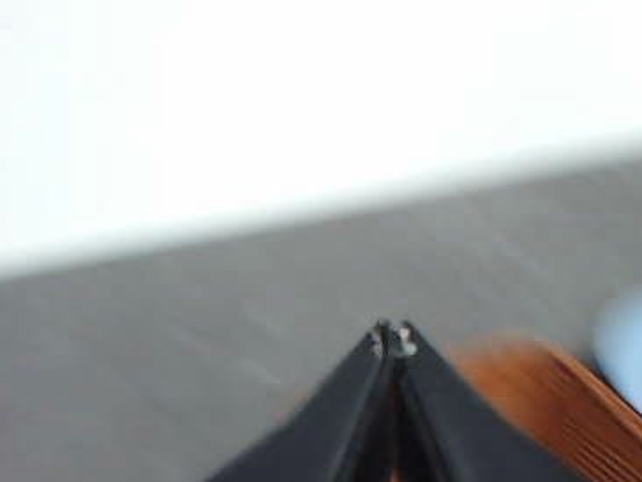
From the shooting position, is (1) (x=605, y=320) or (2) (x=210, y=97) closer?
(1) (x=605, y=320)

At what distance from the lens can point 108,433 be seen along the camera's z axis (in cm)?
57.3

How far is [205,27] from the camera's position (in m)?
0.742

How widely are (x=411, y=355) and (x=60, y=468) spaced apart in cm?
48.3

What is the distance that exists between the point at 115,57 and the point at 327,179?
245 millimetres

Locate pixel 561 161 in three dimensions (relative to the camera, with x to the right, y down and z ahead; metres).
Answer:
(0.281, -0.092, 0.912)

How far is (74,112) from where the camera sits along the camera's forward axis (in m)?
0.746

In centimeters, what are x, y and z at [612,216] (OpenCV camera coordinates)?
(29.3, -2.4, 78.5)

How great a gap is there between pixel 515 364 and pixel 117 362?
0.310m

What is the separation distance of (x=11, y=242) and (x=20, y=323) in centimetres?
10.7

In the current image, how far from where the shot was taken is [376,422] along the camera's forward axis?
108 mm

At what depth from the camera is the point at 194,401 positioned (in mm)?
594

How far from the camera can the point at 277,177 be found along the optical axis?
833 mm

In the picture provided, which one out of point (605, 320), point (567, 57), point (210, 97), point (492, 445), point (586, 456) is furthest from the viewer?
point (567, 57)

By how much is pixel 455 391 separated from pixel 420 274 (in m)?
0.623

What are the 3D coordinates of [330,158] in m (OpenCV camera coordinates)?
(0.010, -0.087, 0.840)

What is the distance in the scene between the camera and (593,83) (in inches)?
34.60

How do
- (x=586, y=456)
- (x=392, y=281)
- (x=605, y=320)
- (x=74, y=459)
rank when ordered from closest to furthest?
(x=586, y=456), (x=74, y=459), (x=605, y=320), (x=392, y=281)

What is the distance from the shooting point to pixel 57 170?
76.7 cm

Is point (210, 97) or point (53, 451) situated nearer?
point (53, 451)

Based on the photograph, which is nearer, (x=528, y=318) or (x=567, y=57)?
(x=528, y=318)

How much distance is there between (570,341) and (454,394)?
1.777ft

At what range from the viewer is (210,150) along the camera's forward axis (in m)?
0.800
